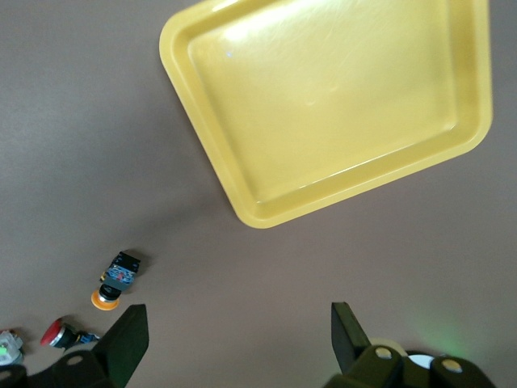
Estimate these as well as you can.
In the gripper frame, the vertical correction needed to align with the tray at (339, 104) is 14.4cm up.
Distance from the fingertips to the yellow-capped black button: 33.1cm.
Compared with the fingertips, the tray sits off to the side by 10.9cm right.
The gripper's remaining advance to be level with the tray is 23.2cm.
